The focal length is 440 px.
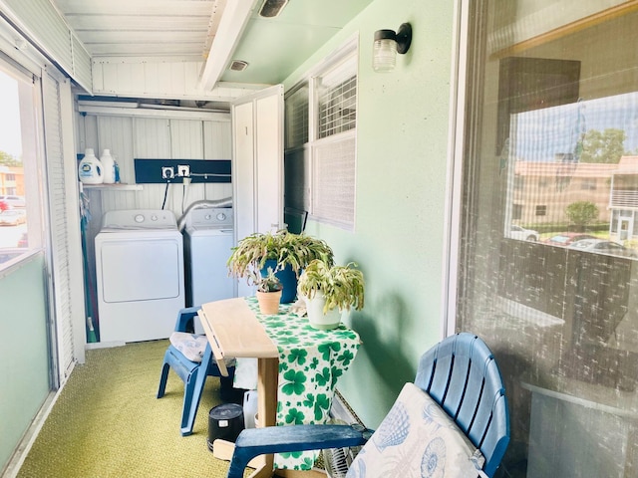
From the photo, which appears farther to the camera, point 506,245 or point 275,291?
point 275,291

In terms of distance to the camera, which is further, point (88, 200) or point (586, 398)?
point (88, 200)

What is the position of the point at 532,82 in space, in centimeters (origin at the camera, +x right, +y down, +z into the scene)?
(55, -41, 115)

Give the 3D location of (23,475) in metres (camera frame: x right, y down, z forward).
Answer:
(-1.40, 1.12, 2.11)

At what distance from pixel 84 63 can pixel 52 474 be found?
268 cm

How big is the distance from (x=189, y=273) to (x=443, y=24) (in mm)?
3386

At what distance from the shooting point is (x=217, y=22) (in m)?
2.81

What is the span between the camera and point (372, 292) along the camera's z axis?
223 centimetres

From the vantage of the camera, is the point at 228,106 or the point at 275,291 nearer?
the point at 275,291

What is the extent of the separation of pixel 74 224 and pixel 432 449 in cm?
317

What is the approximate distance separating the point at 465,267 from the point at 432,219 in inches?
10.2

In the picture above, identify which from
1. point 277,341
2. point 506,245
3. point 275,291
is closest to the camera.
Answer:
point 506,245

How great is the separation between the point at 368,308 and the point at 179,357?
1.24m

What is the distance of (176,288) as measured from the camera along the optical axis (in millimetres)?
3949

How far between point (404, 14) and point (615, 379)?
152 centimetres

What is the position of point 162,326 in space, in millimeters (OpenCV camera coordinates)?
(-1383, 773, 3928)

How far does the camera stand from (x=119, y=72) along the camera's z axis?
354 cm

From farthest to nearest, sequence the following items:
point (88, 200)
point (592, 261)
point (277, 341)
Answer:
point (88, 200), point (277, 341), point (592, 261)

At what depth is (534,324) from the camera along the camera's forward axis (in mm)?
1165

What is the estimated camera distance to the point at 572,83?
1030 millimetres

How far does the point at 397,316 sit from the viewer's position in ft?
6.47

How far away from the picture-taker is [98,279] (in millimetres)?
3725

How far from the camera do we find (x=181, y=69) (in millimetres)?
3682
